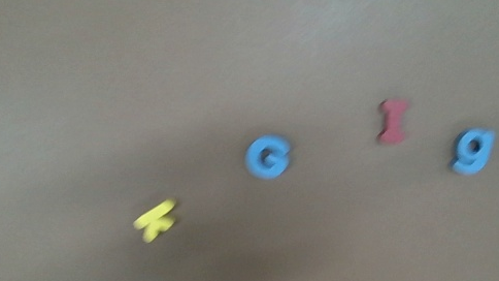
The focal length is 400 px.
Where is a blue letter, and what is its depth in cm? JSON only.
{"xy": [475, 142], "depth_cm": 29.7}
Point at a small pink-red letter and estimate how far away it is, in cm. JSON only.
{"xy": [393, 108], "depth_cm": 29.1}
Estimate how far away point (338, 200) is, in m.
0.319
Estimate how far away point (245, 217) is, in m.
0.327
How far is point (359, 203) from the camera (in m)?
0.318
